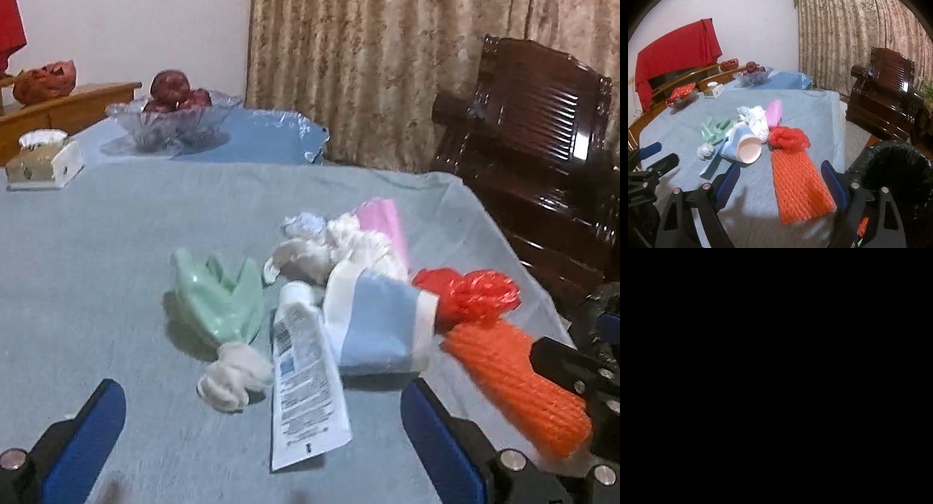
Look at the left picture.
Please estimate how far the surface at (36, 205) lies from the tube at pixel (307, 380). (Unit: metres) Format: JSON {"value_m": 0.464}
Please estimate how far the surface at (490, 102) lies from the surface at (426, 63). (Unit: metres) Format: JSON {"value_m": 0.514}
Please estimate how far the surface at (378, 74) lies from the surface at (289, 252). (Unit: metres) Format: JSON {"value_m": 2.130}
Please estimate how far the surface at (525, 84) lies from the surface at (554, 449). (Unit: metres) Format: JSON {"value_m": 1.891}
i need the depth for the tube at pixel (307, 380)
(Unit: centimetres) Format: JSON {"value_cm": 21.2}
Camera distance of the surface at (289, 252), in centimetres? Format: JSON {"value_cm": 30.7}
